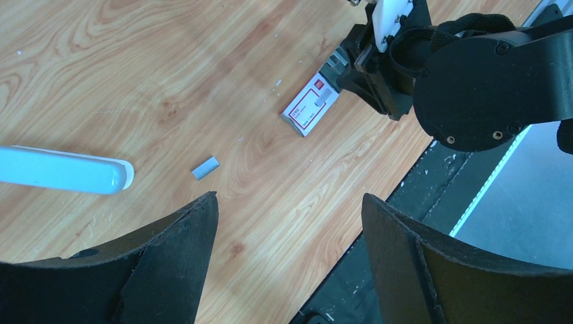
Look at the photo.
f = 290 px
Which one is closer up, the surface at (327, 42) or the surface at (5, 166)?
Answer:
I'd say the surface at (5, 166).
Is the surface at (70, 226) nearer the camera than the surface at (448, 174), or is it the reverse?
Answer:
The surface at (70, 226) is closer.
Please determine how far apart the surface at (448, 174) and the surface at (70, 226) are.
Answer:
They're about 47.1 cm apart.
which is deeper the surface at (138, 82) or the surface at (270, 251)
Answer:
The surface at (270, 251), it's more distant.
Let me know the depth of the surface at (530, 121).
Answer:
Approximately 12.4 cm.
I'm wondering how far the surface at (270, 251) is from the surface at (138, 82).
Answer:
The distance is about 23.4 cm.
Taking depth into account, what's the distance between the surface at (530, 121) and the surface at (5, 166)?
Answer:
It comes to 34.8 cm.
